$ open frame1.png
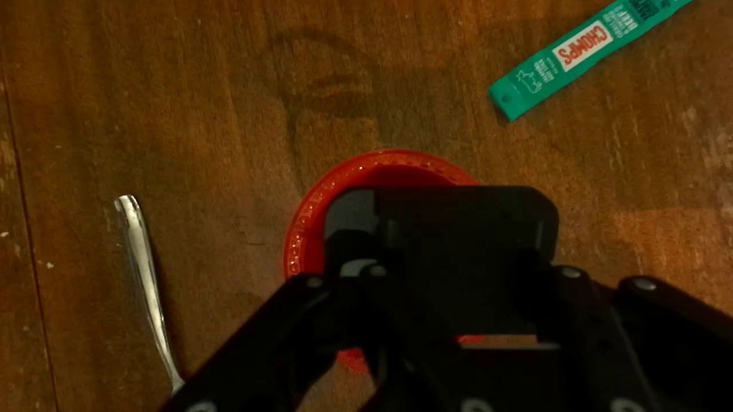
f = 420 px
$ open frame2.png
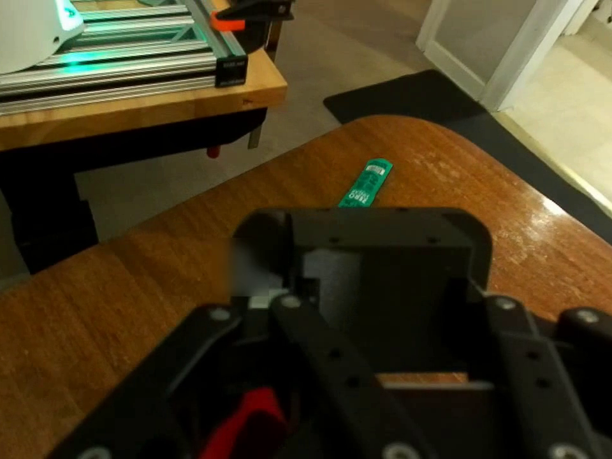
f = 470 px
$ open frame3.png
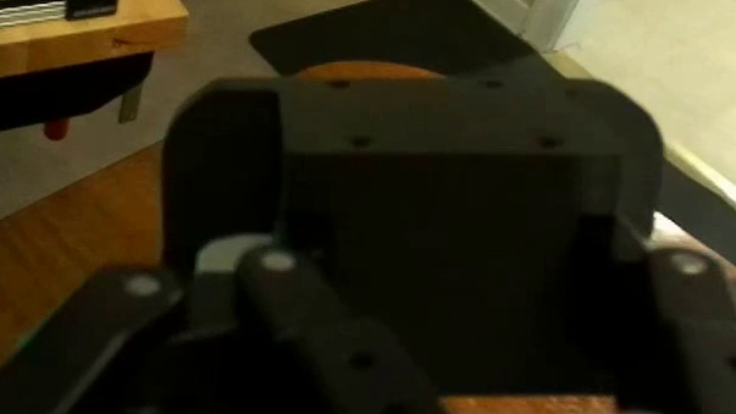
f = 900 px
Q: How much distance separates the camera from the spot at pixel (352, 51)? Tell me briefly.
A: The depth of the spot at pixel (352, 51) is 226.0 cm.
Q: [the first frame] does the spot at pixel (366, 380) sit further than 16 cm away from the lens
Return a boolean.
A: true
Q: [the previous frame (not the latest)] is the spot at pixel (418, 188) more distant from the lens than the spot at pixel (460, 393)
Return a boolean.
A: true
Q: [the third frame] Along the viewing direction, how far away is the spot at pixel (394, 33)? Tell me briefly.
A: The camera is separated from the spot at pixel (394, 33) by 237.1 cm.
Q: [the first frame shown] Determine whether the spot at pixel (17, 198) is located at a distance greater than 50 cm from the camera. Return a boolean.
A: false
